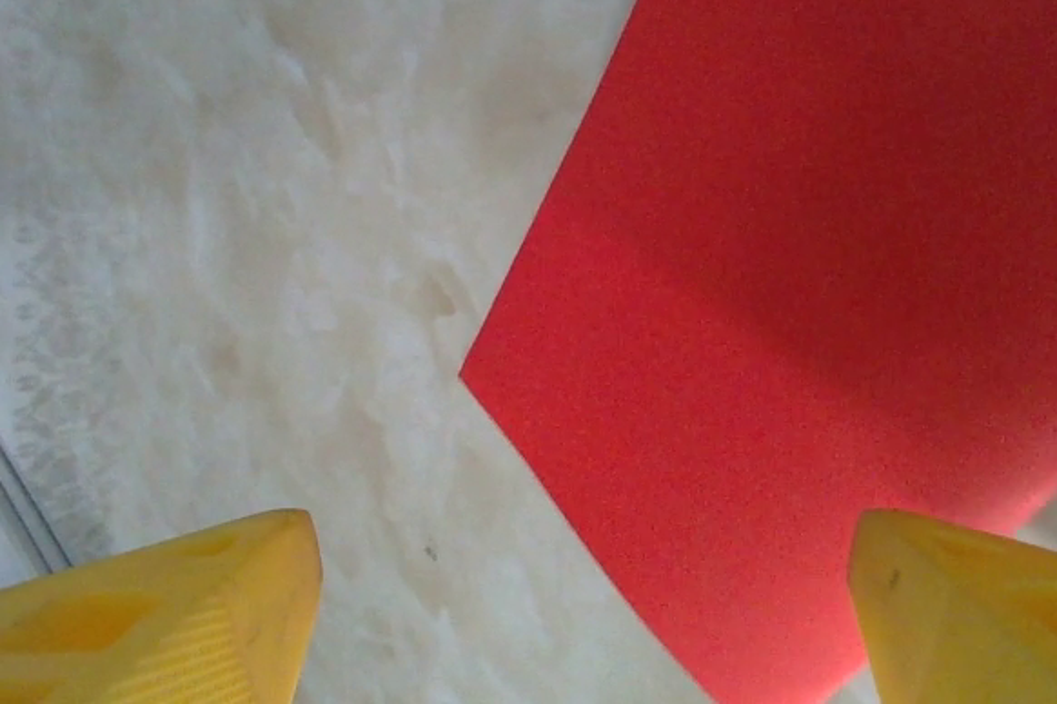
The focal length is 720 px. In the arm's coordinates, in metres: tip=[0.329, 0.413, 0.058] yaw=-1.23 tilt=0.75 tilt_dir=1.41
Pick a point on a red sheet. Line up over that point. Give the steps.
Red sheet: pixel (838, 273)
Where the gripper would land: (739, 452)
Gap right in the picture ≈ 0.016 m
Gap up in the picture ≈ 0.034 m
Picture right, in the arm's axes = (cos(yaw), sin(yaw)) = (cos(-1.23), sin(-1.23)) = (0.334, -0.942)
Picture up, in the arm's axes = (-sin(yaw), cos(yaw)) = (0.942, 0.334)
Move = gap right * picture right + gap up * picture up = 0.016 * (0.334, -0.942) + 0.034 * (0.942, 0.334) = (0.037, -0.004) m
Target = tip + move = (0.329, 0.413) + (0.037, -0.004) = (0.366, 0.409) m
Length of the move = sqrt(0.037^2 + (-0.004)^2) = 0.037 m
Lined up to begin with (within 0.02 m)? 0.037 >= 0.02, so no
